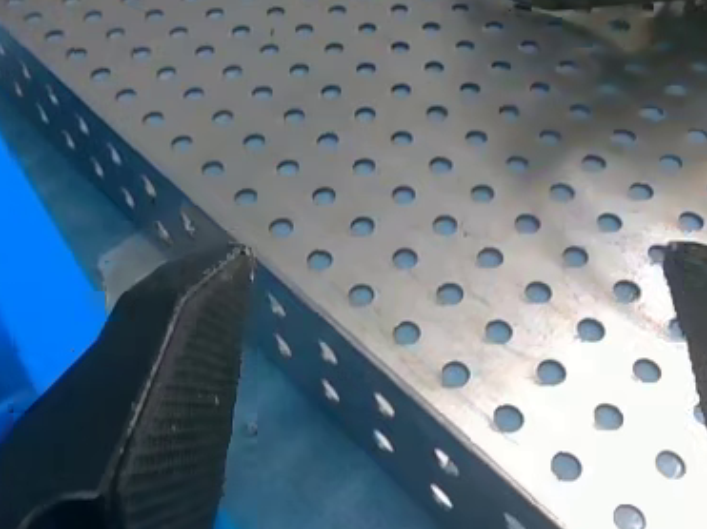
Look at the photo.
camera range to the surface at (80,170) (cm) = 20.8
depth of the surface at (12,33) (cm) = 18.3
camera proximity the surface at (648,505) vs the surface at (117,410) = surface at (117,410)
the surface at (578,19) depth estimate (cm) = 24.3
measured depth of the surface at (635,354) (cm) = 17.2
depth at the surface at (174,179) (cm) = 15.6
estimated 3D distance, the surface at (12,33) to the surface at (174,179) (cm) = 6.8
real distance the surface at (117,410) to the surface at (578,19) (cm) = 22.2
